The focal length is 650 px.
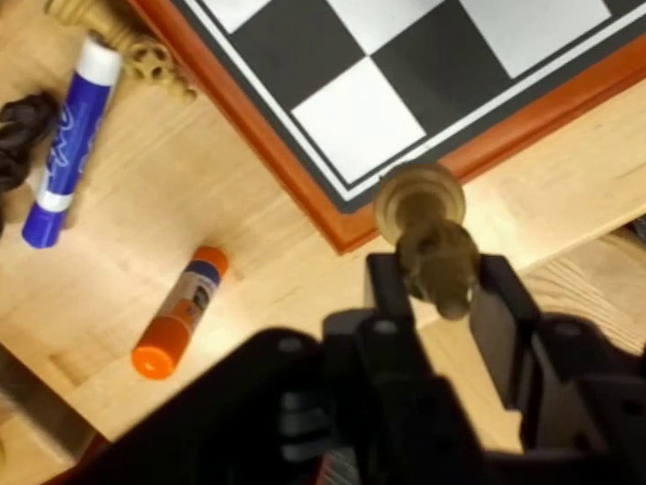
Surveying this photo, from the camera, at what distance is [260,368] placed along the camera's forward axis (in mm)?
111

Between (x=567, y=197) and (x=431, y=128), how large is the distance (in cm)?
7.2

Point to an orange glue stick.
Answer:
(183, 310)

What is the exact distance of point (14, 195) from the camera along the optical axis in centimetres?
33.8

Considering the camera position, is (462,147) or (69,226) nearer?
(462,147)

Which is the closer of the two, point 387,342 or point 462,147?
point 387,342

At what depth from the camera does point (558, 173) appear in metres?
0.281

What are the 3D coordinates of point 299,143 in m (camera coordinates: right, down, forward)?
(-0.010, -0.042, 0.277)

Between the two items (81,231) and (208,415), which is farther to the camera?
(81,231)

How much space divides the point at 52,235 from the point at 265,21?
0.162 m

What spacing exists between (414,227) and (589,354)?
0.204 feet

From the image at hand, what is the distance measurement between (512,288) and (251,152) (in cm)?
18.2

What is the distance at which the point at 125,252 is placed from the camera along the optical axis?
1.134ft

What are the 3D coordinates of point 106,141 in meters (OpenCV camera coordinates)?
(-0.105, -0.049, 0.315)

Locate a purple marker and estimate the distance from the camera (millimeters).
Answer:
[69, 143], 300 millimeters

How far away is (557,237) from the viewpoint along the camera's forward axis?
29.5 cm

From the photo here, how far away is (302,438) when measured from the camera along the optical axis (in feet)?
0.390

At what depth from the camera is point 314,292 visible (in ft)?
1.107

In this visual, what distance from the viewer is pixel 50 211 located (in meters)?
0.322
